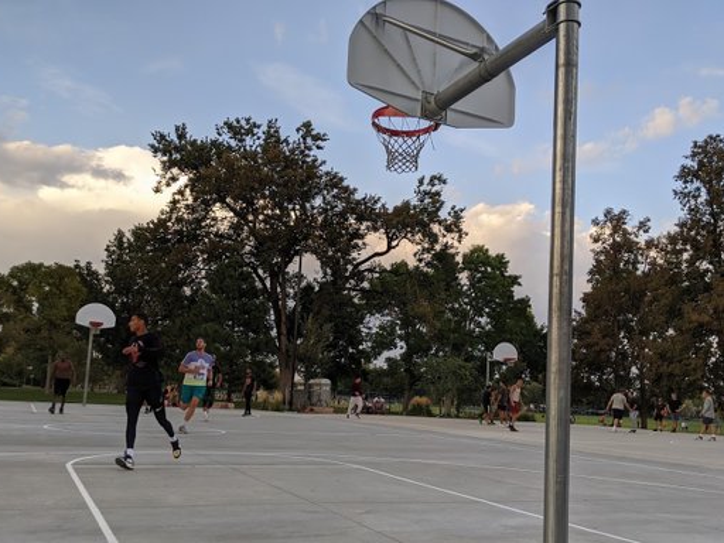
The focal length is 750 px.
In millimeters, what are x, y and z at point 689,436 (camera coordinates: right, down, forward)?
(13758, 6931, 32200)

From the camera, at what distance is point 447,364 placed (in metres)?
44.0

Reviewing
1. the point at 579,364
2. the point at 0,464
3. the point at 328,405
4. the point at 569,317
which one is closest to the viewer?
the point at 569,317

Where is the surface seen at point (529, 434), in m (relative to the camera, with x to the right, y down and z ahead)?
(5.36, 5.23, 24.35)

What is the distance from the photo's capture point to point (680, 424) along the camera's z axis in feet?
164

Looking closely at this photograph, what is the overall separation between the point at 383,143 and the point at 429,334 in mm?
34021

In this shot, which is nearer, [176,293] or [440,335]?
[176,293]

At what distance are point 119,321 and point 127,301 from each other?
1839 millimetres

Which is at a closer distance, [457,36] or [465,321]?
[457,36]

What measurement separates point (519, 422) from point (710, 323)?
523 inches

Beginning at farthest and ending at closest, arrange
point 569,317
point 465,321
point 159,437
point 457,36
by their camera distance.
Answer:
point 465,321 > point 159,437 > point 457,36 > point 569,317

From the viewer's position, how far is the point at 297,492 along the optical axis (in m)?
8.25

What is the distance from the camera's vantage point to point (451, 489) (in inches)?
363

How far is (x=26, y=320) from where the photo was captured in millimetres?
68374

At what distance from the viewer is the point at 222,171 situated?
3933cm

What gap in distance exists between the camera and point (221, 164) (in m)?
39.8

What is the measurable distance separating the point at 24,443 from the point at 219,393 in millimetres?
53532

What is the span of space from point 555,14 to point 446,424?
2607cm

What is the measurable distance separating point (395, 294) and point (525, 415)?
403 inches

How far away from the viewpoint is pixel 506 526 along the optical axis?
271 inches

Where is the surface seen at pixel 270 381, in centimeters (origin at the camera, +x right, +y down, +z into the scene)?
(-630, 756, 5178)

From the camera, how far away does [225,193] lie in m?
40.4
